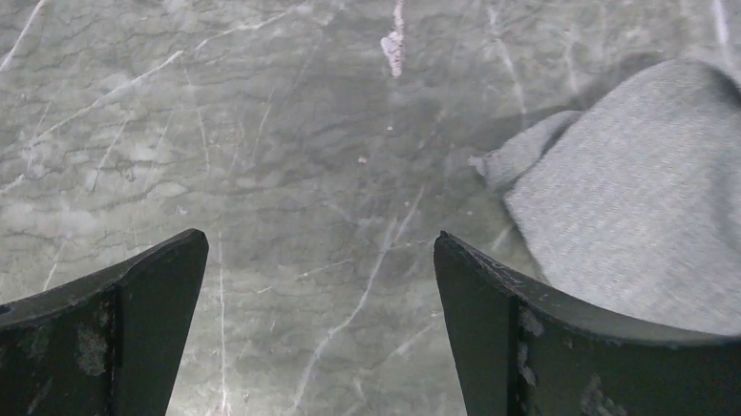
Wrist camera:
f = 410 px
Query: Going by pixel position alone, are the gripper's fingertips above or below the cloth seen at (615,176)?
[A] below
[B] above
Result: [A]
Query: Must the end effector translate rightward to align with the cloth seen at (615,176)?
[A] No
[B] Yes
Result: [B]
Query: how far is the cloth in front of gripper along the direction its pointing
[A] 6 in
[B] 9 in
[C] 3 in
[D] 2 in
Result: [D]
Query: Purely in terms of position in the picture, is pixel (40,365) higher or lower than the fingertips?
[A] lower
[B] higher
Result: [A]
